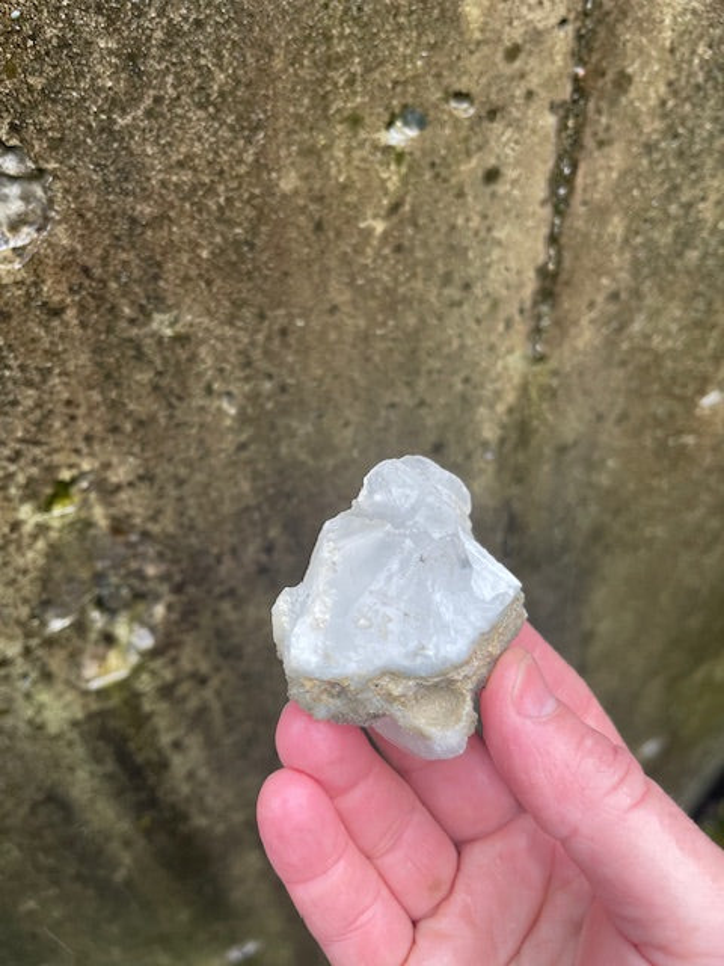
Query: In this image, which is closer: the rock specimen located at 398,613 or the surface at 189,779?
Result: the rock specimen located at 398,613
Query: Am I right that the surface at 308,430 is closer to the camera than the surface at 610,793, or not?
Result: no
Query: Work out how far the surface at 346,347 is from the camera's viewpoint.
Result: 30.6 cm
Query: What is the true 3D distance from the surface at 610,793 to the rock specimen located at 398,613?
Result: 5.5 cm
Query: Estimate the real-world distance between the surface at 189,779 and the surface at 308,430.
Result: 10.3 cm
